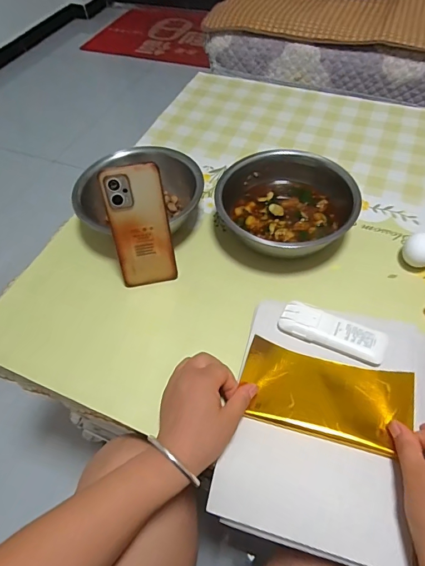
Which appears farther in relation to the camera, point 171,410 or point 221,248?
point 221,248

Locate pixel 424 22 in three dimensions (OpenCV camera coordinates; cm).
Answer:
(61.2, -75.4, 111.0)

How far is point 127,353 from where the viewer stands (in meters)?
0.52

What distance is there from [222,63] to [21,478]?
4.767 feet

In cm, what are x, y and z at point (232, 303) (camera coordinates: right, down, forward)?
(2.8, 2.9, 54.5)

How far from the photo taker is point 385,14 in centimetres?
115.6

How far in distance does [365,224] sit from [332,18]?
3.114 feet

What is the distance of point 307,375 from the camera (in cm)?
44.3

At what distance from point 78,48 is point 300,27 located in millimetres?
1723

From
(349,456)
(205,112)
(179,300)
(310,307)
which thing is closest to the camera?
(349,456)

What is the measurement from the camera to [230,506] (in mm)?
381

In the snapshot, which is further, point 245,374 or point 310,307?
point 310,307

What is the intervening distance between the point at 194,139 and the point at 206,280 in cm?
34.4

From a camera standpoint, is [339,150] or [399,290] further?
[339,150]

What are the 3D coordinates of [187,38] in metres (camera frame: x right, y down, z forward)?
(-0.153, -1.484, 2.324)

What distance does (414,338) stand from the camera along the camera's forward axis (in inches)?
18.42

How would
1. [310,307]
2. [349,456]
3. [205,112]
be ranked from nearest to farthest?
[349,456] → [310,307] → [205,112]

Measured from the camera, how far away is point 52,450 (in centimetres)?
115.4

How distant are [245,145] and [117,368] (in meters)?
0.48

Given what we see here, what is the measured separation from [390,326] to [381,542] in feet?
0.77

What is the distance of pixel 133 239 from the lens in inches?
20.14

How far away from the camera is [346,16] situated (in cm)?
118.5

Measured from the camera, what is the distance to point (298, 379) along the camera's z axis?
440mm
